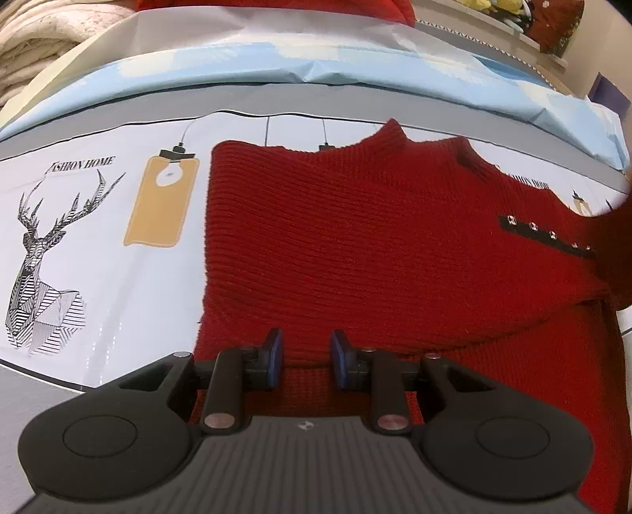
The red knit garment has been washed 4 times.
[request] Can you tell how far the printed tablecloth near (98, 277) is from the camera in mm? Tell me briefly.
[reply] It's about 213 mm away.
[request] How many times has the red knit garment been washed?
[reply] The red knit garment has been washed 4 times.
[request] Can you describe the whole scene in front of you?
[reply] A red ribbed knit garment with a dark studded strip lies on a white and grey printed cloth. The cloth shows a line-drawn deer and hanging bulb designs, and a light blue and white fabric runs across behind it. More fabrics and a red item are visible at the far edge, and my black two-fingered gripper is in the foreground.
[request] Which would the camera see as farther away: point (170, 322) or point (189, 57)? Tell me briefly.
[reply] Farther: point (189, 57)
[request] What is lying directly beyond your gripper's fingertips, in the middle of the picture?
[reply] It is a red ribbed knit garment, partly folded.
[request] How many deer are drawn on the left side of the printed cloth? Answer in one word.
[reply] One
